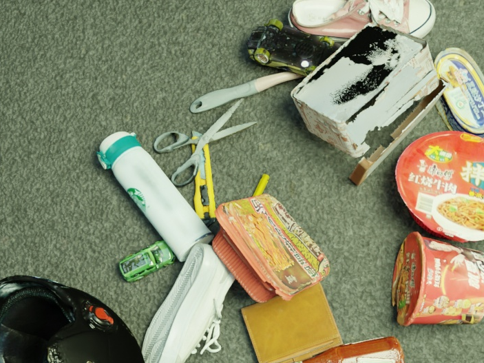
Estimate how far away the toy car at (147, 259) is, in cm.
99.0
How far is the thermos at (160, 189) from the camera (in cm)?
98.5
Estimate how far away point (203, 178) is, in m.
1.00
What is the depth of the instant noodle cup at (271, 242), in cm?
92.7
